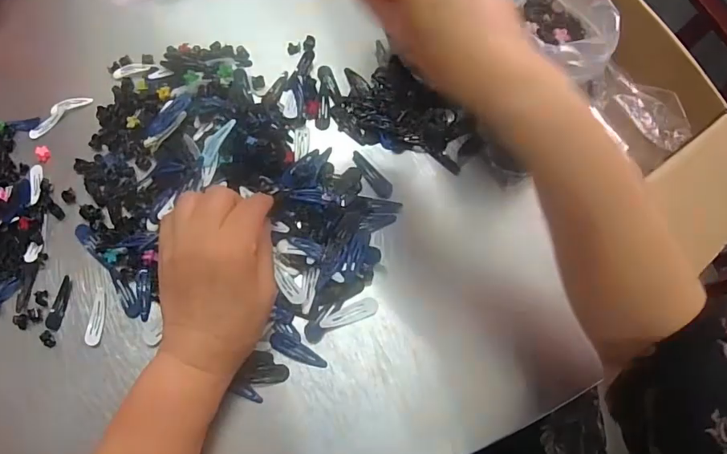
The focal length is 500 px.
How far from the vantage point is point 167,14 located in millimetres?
460

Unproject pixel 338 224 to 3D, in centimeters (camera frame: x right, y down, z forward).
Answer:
(-1.9, -0.2, 38.6)

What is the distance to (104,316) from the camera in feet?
1.134

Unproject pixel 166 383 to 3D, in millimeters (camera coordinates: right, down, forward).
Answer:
(-121, 99, 281)

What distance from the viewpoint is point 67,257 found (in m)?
0.356

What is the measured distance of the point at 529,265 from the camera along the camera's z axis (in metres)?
0.430

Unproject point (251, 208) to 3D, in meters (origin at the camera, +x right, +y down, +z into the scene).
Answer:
(-0.076, -0.013, 0.332)

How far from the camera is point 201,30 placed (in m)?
0.451

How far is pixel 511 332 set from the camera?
446 mm

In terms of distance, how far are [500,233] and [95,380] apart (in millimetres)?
362

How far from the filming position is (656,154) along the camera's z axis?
69.4 centimetres

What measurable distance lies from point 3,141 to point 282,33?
30.2cm

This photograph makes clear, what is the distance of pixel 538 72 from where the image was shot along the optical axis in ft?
0.814

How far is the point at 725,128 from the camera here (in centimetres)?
60.9
